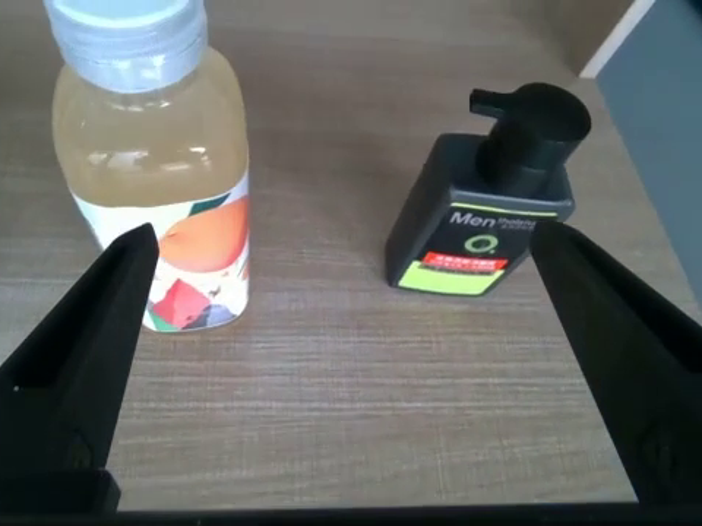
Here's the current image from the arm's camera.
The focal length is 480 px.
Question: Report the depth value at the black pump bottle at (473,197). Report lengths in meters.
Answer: Somewhere near 0.213m.

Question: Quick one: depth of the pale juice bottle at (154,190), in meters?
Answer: Depth: 0.156m.

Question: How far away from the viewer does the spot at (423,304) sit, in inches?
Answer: About 11.8in from the camera.

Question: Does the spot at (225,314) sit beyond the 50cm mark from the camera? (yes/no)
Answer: No

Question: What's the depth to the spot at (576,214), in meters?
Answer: Around 0.357m.

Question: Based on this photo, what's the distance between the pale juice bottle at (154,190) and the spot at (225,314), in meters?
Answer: 0.110m

